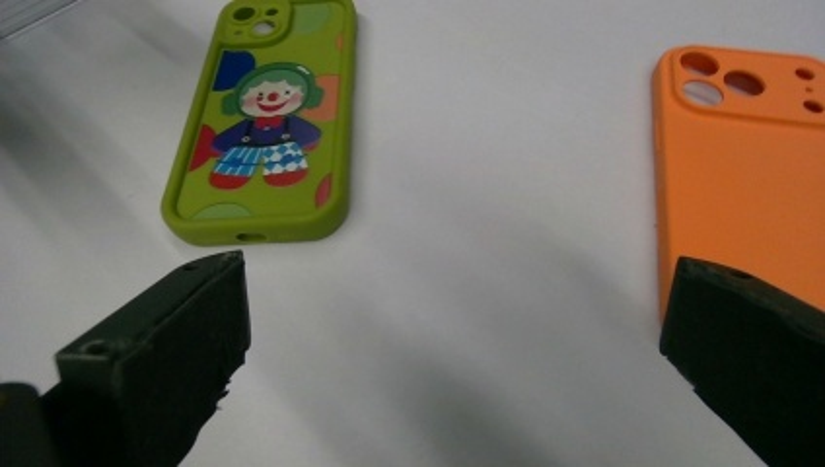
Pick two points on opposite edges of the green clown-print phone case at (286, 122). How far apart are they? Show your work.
Real size ≈ 7.6 cm
Opposite edges: (189, 118), (349, 126)
Size in pixels = √((349 − 189)² + (126 − 118)²) = 160 px
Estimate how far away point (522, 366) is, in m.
0.14
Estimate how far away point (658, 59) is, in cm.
21.0
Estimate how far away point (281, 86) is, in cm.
20.3
